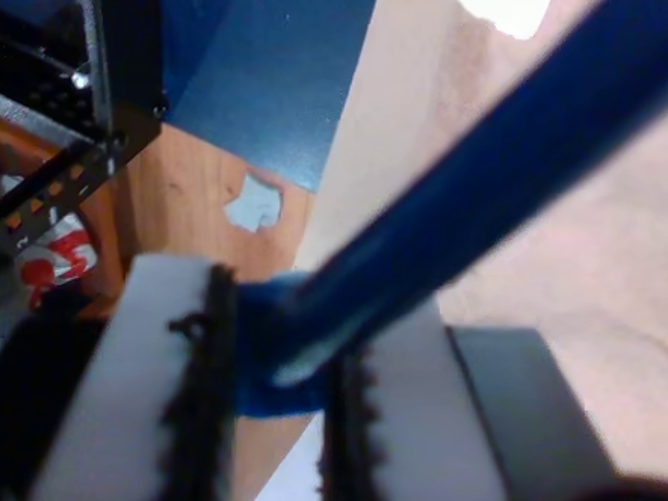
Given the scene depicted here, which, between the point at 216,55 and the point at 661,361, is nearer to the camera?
the point at 661,361

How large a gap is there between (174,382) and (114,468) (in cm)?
1.2

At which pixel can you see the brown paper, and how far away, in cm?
(597, 273), 34.7 cm

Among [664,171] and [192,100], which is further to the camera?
[192,100]

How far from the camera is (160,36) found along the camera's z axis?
0.471 m

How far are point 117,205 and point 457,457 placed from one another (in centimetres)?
198.2

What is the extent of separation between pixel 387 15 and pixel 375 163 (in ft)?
0.210

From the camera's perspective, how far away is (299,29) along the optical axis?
1.397ft

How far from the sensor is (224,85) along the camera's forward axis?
1.545 feet

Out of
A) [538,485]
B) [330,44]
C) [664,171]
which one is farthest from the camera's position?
[330,44]

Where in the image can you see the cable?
[522, 138]

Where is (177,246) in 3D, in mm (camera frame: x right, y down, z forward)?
(-337, -8, 1974)

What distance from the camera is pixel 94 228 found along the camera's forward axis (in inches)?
76.31

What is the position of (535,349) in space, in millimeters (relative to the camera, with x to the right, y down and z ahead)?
(19, 9, 89)

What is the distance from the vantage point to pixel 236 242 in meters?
1.847

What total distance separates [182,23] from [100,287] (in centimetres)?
162.4

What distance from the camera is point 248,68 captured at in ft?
1.494

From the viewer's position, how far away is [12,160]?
1888mm

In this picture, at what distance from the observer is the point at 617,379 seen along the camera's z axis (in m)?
0.373
